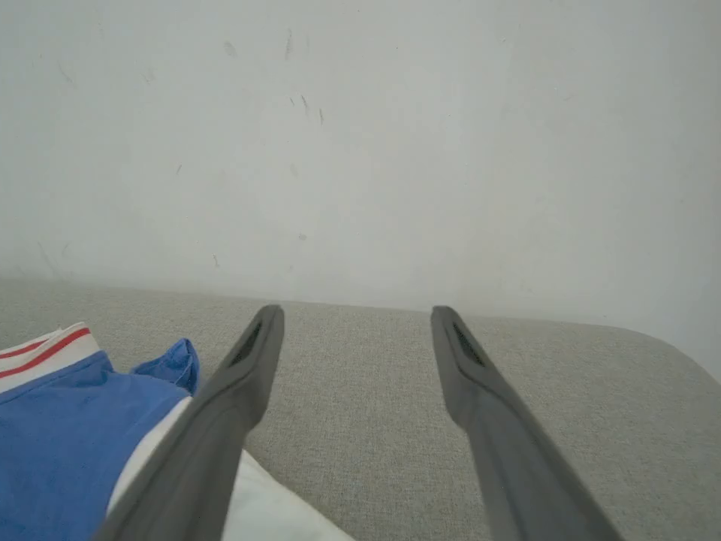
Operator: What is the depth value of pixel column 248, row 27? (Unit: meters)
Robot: I'd say 0.381 meters.
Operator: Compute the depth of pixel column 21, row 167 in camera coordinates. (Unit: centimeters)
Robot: Around 47.6 centimeters.
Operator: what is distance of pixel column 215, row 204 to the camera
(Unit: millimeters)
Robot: Close to 483 millimeters.
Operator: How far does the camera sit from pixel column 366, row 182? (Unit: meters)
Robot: 0.456 meters from the camera.
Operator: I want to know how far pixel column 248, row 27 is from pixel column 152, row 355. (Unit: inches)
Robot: approx 13.4 inches
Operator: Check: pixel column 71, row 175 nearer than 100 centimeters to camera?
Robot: yes
